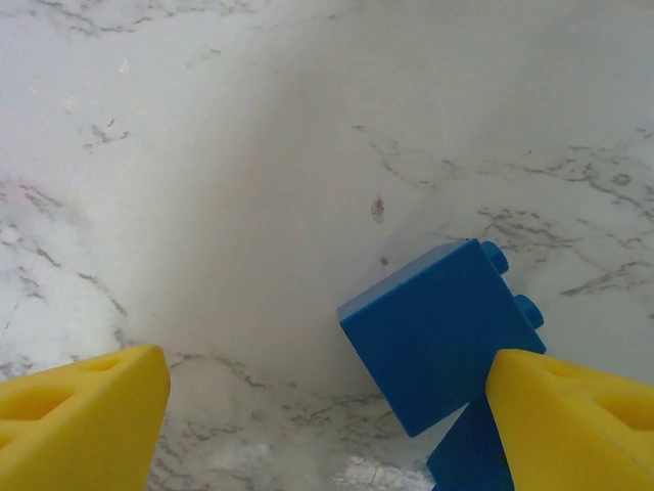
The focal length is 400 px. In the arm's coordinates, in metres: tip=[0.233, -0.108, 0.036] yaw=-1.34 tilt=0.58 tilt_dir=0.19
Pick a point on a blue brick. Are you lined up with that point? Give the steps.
Blue brick: at (439, 344)
Where the gripper would land: (327, 345)
Gap right in the picture ≈ 0.026 m
Gap up in the picture ≈ 0.006 m
Picture right, in the arm's axes = (cos(yaw), sin(yaw)) = (cos(-1.34), sin(-1.34)) = (0.229, -0.973)
Picture up, in the arm's axes = (-sin(yaw), cos(yaw)) = (0.973, 0.229)
Move = gap right × picture right + gap up × picture up = 0.026 × (0.229, -0.973) + 0.006 × (0.973, 0.229) = (0.012, -0.024) m
New position = tip + move = (0.233, -0.108) + (0.012, -0.024) = (0.245, -0.132) m
Distance to move = √(0.012² + (-0.024)²) = 0.027 m
Lined up (within 0.02 m)? 0.027 ≥ 0.02, so no
